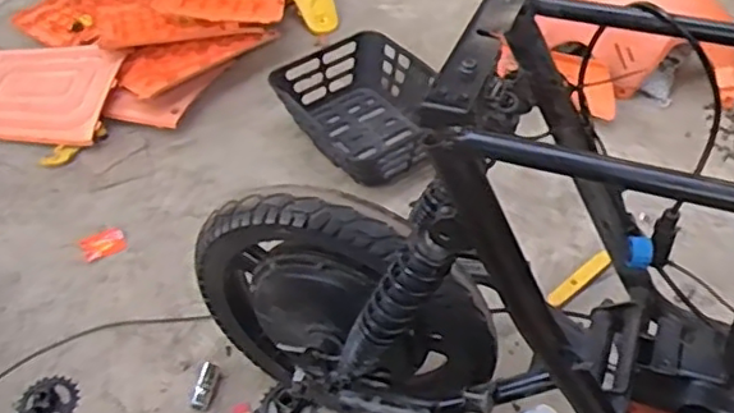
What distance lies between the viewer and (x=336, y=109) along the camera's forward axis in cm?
146.6

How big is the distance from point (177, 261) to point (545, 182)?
677mm

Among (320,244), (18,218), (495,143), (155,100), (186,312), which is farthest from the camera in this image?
(155,100)

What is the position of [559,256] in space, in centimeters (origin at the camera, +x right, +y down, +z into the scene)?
(32.5, 8.5, 120.4)

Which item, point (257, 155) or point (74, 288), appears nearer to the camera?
point (74, 288)

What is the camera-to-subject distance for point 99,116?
1.428 metres

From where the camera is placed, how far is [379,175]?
130.0cm

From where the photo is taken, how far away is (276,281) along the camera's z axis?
0.839 metres

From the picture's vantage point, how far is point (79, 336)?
113.8 centimetres

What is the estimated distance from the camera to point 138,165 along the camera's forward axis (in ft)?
4.575

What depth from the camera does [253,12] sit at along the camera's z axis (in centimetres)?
150.8

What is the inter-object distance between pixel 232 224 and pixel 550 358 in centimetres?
39.1

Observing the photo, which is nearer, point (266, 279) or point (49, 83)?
point (266, 279)

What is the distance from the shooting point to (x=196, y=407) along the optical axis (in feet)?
3.384

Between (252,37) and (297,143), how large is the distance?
0.282m

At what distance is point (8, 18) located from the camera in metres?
1.773

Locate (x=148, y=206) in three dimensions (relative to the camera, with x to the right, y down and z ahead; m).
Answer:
(-0.403, 0.000, 1.332)

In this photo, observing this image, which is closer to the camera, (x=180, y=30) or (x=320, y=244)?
(x=320, y=244)

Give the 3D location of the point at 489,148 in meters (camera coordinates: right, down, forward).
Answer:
(0.085, -0.040, 0.501)

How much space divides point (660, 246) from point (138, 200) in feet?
3.164

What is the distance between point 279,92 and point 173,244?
36.3 cm

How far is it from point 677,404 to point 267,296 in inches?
18.20

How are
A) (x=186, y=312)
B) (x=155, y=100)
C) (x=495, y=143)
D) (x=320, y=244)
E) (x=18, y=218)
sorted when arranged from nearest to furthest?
(x=495, y=143) < (x=320, y=244) < (x=186, y=312) < (x=18, y=218) < (x=155, y=100)
